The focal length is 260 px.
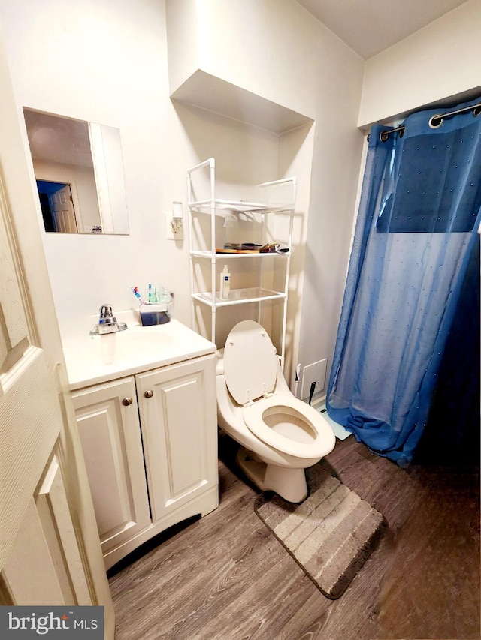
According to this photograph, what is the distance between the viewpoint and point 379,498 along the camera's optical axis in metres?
1.41

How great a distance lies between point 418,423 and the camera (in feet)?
5.15

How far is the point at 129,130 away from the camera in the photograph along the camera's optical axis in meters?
1.17

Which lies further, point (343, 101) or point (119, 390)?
point (343, 101)

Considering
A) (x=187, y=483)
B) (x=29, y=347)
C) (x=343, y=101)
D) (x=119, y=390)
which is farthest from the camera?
(x=343, y=101)

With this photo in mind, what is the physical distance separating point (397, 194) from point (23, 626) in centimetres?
210

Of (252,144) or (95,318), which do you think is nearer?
(95,318)

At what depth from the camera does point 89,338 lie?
1.20 m

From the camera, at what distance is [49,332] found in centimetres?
61

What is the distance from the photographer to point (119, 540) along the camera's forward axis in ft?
3.42

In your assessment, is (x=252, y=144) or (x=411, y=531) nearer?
(x=411, y=531)

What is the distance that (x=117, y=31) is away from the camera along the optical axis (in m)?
1.08

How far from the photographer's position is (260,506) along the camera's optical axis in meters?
1.35

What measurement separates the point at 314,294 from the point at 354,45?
4.51 feet

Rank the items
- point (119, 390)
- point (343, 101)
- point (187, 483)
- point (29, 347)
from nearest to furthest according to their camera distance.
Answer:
point (29, 347) < point (119, 390) < point (187, 483) < point (343, 101)

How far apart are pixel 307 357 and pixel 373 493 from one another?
0.85 meters

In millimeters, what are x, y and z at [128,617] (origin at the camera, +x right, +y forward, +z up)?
(-408, 958, -1092)

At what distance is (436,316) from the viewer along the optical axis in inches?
56.8

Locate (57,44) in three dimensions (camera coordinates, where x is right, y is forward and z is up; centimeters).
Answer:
(-68, 98, 103)

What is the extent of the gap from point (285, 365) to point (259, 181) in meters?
1.25

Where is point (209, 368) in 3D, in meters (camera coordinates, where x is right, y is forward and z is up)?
(-0.13, 1.10, -0.20)

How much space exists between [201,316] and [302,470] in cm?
102

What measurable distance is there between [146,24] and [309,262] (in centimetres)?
135
